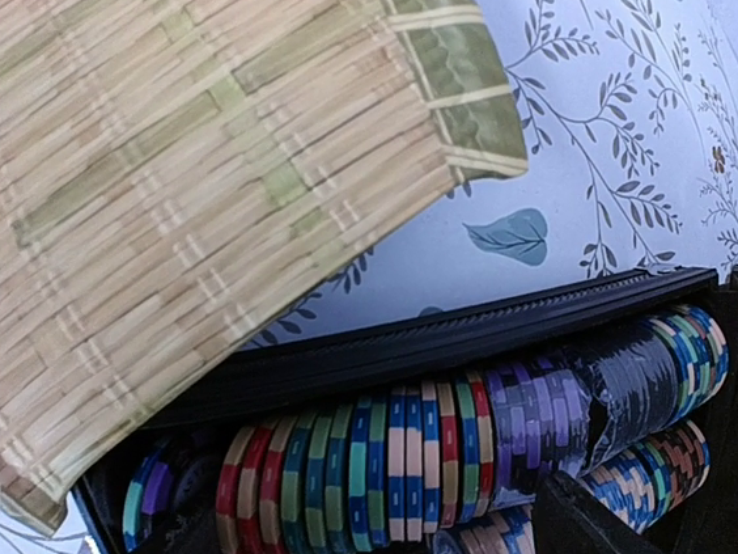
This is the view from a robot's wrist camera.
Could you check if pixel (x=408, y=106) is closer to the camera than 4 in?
yes

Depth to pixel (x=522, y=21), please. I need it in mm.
127

